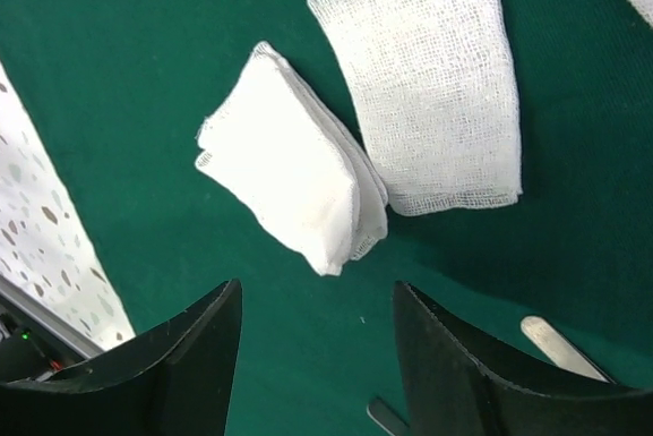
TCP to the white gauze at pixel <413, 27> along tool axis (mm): 36
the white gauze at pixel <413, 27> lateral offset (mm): 26 right
